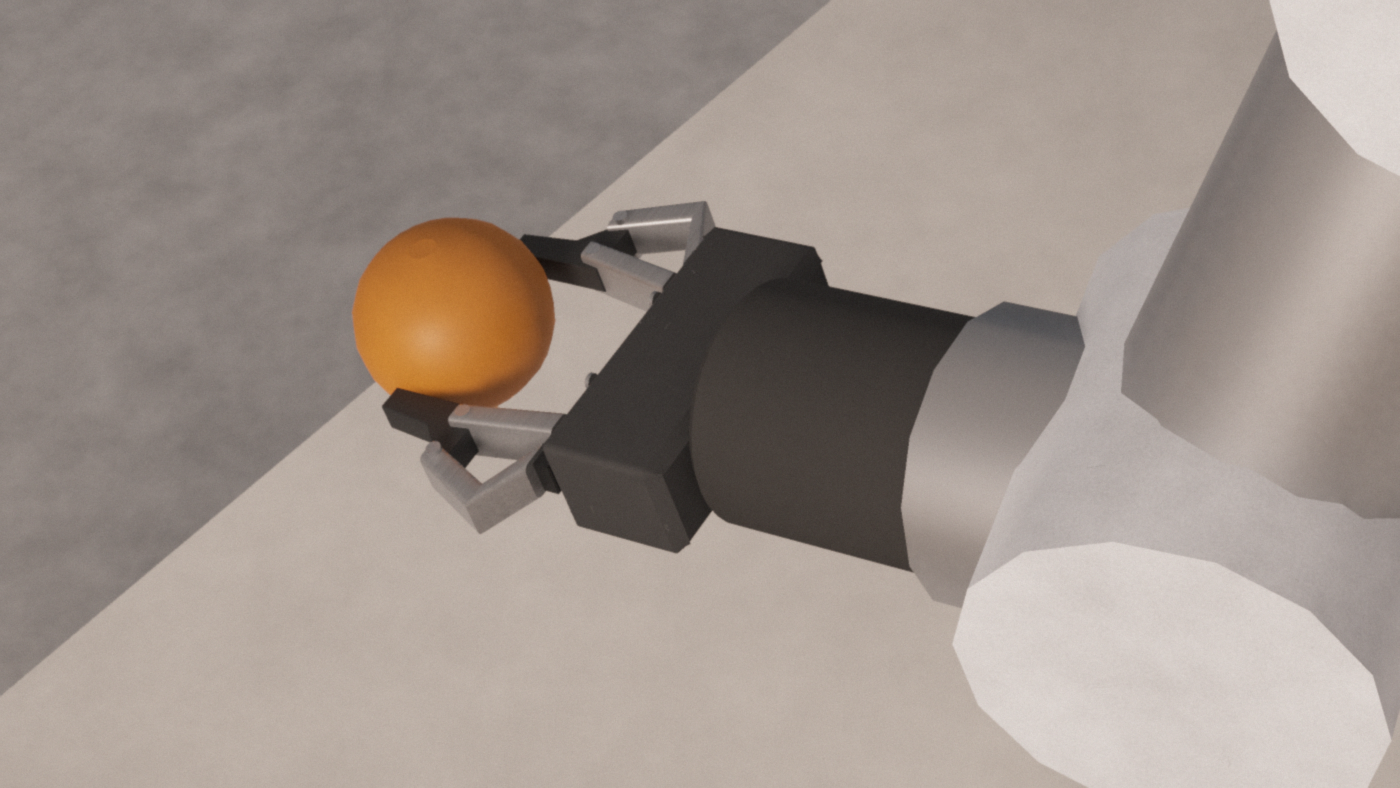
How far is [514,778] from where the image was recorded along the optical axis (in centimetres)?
111.8

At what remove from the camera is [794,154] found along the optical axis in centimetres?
133.2

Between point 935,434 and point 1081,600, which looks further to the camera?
point 935,434

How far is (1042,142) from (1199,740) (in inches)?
24.73

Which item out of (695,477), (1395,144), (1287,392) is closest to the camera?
(1395,144)

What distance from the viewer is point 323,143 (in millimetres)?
2759

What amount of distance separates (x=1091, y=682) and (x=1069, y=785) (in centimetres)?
37.4

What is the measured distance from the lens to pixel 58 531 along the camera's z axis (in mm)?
2470

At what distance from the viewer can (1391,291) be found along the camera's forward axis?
647mm

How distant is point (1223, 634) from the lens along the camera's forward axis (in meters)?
0.686

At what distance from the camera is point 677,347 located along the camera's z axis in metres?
0.822

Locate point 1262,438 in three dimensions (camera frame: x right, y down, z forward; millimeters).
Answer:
(129, 10, 680)

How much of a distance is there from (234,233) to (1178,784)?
6.701ft

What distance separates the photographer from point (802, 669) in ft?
3.724

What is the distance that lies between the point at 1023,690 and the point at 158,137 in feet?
7.123

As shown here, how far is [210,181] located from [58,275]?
16.7cm

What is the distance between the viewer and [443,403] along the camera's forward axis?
852mm

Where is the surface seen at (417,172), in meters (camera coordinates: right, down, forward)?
(-0.258, -0.202, 2.714)

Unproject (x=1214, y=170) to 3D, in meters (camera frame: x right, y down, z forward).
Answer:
(0.119, -0.052, 0.686)

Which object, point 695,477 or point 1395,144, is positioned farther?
point 695,477

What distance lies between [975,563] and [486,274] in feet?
0.609

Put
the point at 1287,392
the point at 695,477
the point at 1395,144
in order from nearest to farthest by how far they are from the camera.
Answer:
the point at 1395,144 < the point at 1287,392 < the point at 695,477

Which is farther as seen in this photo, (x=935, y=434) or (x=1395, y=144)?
(x=935, y=434)
